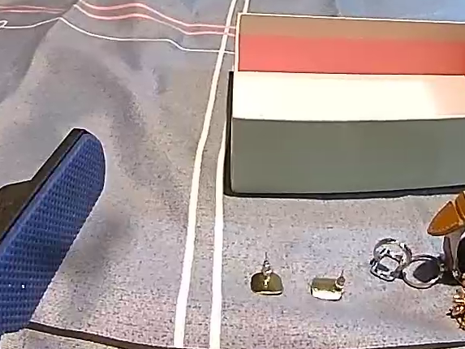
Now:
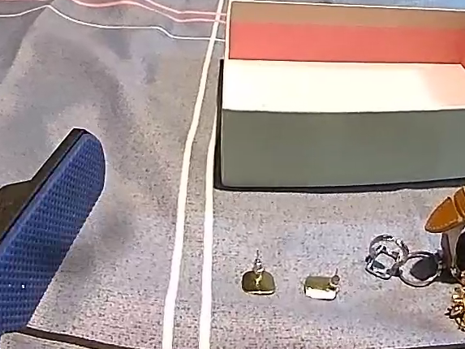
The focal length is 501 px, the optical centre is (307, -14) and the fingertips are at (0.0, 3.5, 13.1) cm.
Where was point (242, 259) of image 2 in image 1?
[251, 261]
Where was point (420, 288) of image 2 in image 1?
[423, 290]
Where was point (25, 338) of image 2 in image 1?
[41, 335]
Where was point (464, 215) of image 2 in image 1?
out of view
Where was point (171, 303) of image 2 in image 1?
[183, 303]
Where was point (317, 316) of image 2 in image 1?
[323, 314]
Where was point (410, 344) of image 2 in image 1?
[412, 341]
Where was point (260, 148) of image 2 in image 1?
[269, 156]
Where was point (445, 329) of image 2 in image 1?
[446, 328]
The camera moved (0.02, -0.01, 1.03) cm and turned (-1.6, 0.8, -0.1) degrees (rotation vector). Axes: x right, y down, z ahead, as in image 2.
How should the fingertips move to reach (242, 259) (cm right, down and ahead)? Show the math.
Match in image 1: (251, 261)
Lens distortion: too large to triangulate
Depth ≈ 19.5 cm
Right of the camera ≈ -2.8 cm
Down from the camera ≈ 12.0 cm
Offset = (right, down, depth) - fingertips = (-2.8, 12.0, 19.5) - (0.0, 3.5, 13.1) = (-2.8, 8.5, 6.4) cm
Would the fingertips close on that exact spot? no
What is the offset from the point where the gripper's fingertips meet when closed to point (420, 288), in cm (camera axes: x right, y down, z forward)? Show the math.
Match in image 1: (423, 290)
Lens distortion: too large to triangulate
Depth ≈ 18.6 cm
Right of the camera ≈ 5.0 cm
Down from the camera ≈ 13.2 cm
Offset = (right, down, depth) - fingertips = (5.0, 13.2, 18.6) - (0.0, 3.5, 13.1) = (5.0, 9.7, 5.5) cm
Would the fingertips close on that exact spot? no
